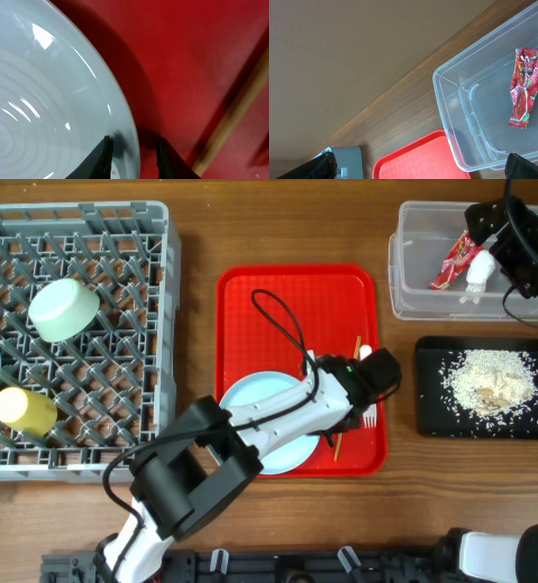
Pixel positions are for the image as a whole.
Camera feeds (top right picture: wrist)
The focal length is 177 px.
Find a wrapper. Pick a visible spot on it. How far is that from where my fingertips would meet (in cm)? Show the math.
Where the fingertips would meet: pixel (420, 161), depth ≈ 9.5 cm
Wrapper: pixel (526, 85), depth ≈ 29.7 cm
Ahead = object depth - fingertip depth = 29.7 - 9.5 = 20.2 cm
Right of the fingertips ≈ 17.8 cm
Down from the fingertips ≈ -5.3 cm
Distance = √(ahead² + right² + down²) = √(20.2² + 17.8² + (-5.3)²) = 27.4 cm
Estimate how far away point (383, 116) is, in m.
0.572
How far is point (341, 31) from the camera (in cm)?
36.7
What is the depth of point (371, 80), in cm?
53.0
